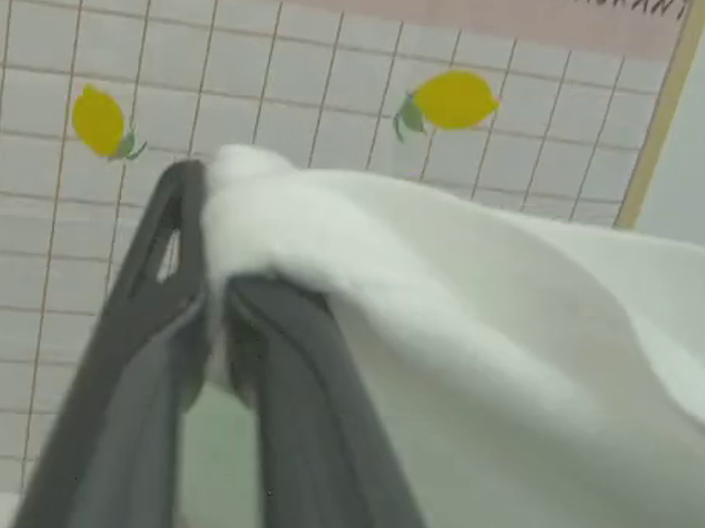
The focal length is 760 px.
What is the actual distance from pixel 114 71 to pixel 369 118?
0.628 ft

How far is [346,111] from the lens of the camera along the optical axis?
22.01 inches

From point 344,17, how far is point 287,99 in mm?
70

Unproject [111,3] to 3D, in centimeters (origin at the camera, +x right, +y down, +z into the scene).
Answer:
(-15.8, -17.3, 46.8)

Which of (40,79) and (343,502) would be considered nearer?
(343,502)

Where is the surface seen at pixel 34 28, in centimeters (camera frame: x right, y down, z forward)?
(-20.9, -15.5, 45.9)

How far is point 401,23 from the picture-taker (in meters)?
0.542

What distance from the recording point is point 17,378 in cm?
57.5

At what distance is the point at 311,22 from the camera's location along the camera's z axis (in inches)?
20.45

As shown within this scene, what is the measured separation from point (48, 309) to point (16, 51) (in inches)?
7.91

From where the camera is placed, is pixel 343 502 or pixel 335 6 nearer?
pixel 343 502

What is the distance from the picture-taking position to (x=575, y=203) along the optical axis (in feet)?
2.161

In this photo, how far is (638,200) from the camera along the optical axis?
67.6 cm

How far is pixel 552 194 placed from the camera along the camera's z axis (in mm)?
646

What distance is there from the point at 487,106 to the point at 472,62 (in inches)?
1.51

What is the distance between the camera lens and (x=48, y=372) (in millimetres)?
581

